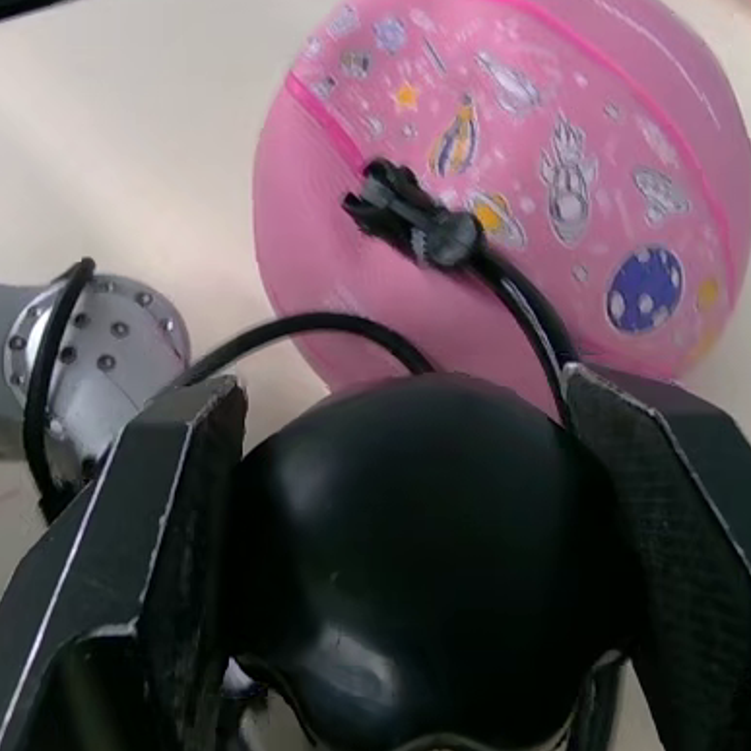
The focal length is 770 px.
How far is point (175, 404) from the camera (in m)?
0.08
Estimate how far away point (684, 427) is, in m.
0.07
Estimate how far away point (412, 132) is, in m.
0.20
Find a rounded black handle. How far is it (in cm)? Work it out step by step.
Position in the image: (408, 550)
Edges: (229, 587), (627, 558)
Span in the image = √((627 − 229)² + (587 − 558)²) = 399 px
Real span ≈ 4.1 cm
Depth = focal length × real span ÷ span in the image = 770 × 4.1 ÷ 399 = 7.9 cm
